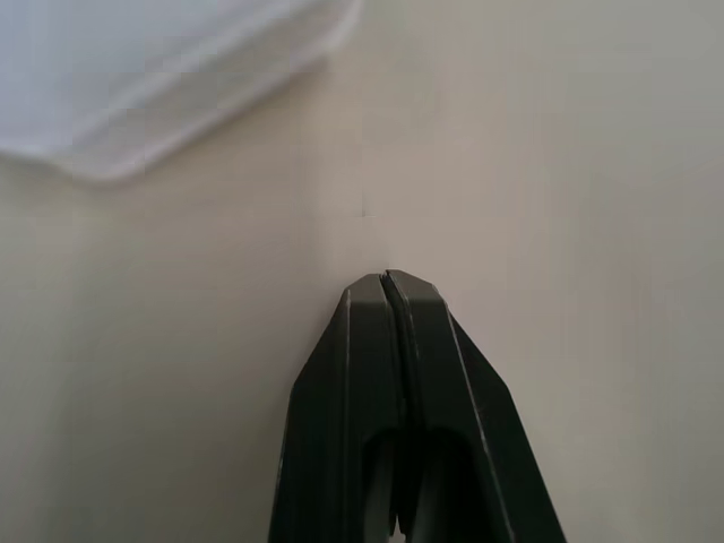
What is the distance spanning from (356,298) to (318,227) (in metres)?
0.034

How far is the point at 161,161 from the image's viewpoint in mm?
102

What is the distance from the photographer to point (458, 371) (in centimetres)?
6.3

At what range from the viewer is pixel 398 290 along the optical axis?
7.8 centimetres

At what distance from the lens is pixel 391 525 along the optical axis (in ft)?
0.212

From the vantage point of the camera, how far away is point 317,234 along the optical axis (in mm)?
105

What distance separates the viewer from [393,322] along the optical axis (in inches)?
2.83

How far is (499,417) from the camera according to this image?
2.33 inches

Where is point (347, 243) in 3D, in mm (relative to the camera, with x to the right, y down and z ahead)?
(-2, -6, 105)

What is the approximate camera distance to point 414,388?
0.060 m

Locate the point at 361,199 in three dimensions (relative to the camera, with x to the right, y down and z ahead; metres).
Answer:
(0.001, -0.017, 0.108)

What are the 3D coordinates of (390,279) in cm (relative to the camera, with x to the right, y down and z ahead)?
(0.7, 0.2, 8.5)

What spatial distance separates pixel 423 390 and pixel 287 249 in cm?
5.4

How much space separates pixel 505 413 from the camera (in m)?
0.060
